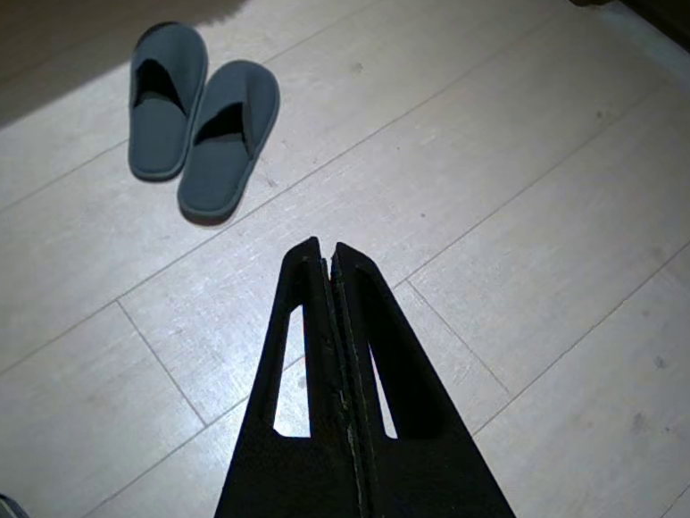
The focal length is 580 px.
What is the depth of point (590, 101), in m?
0.89
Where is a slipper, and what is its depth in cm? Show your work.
Location: (170, 58)
Opposite edges: (130, 100), (198, 103)
Apparent size = sqrt((198 - 130)^2 + (103 - 100)^2) = 68 px
True size ≈ 9.7 cm
Depth = focal length * true size / apparent size = 580 * 9.7 / 68 = 82.7 cm
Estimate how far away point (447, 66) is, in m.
0.90
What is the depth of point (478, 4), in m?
0.96
